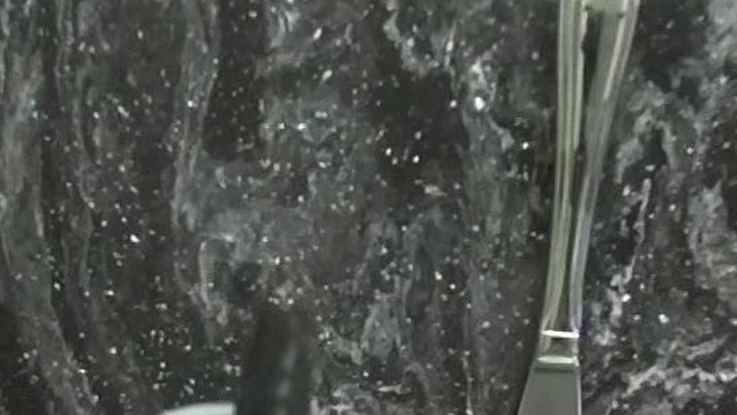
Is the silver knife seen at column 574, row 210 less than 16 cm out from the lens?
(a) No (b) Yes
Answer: a
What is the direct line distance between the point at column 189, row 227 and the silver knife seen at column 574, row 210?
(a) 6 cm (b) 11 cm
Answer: b
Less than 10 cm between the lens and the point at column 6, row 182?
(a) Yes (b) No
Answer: b
